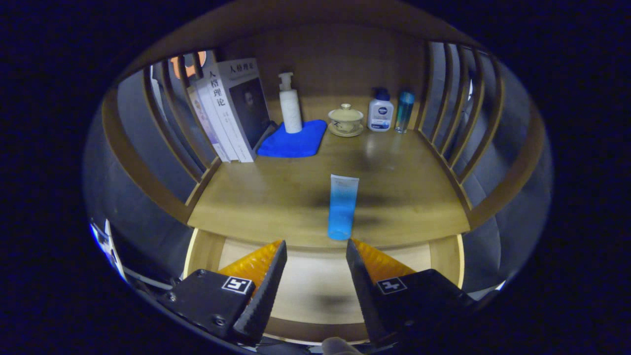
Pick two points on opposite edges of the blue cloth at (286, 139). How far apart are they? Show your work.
Actual span ≈ 13.7 cm
Endpoints: (262, 142), (322, 137)
Span in the image = √((322 − 262)² + (142 − 137)²) = 60 px
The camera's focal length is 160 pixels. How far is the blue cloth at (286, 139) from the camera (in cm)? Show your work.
Distance from the camera = focal length × actual span ÷ span in the image = 160 × 13.7 ÷ 60 = 36.5 cm
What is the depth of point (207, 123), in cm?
24.2
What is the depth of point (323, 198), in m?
0.249
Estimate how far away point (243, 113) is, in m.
0.262
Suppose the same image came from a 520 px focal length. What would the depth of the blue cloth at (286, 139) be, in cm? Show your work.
Distance from the camera = focal length × actual span ÷ span in the image = 520 × 13.7 ÷ 60 = 118.7 cm
